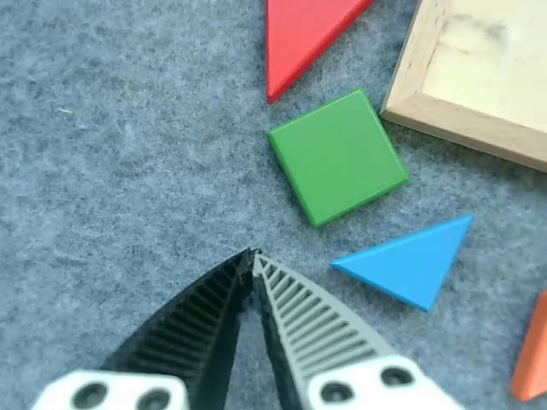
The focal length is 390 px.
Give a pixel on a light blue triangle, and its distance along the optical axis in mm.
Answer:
(410, 260), 123 mm

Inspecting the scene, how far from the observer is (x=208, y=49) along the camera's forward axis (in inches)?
5.48

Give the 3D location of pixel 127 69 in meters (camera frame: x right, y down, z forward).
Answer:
(-0.053, -0.049, 0.140)

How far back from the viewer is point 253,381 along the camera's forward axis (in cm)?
13.3

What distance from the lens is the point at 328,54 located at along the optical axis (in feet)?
0.449

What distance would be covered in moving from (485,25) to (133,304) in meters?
0.155

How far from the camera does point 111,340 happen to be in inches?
5.34

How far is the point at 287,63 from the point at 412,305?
0.088m

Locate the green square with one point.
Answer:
(338,157)

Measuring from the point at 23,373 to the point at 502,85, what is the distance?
0.631 ft

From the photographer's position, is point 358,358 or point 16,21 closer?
point 358,358

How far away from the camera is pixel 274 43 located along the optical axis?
12.9cm

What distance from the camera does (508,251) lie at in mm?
131

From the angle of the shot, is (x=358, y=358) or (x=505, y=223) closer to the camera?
(x=358, y=358)

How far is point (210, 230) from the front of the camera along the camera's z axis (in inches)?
5.36

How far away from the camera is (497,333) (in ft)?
0.424

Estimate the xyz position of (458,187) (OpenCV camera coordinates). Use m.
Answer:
(0.063, -0.006, 0.133)

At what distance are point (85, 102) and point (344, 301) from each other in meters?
0.117
